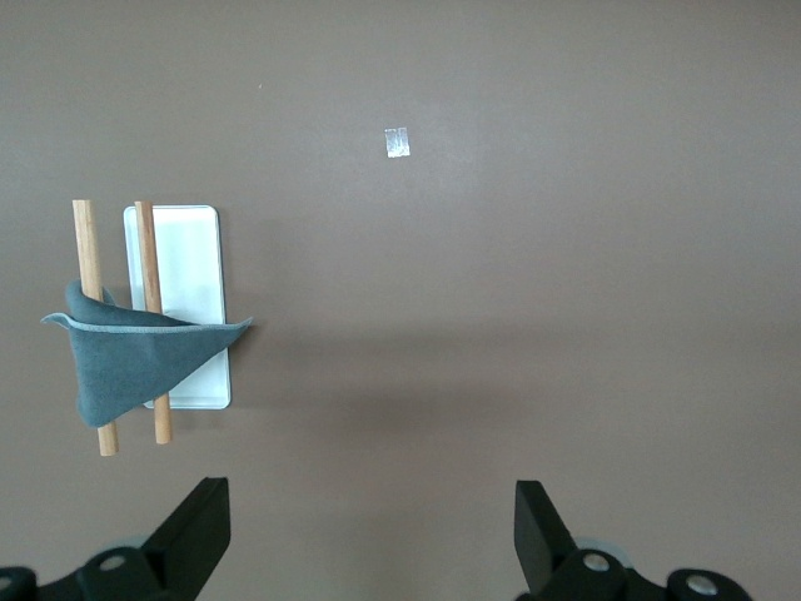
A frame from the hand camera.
**What left-right shift would put the TCP in line with the cloth at column 134, row 356? Answer in mm.**
Approximately 242mm left.

**What is the projected distance from the fingertips to the cloth at column 134, row 356 along the approach direction? Answer in mm.**
Around 285mm forward.

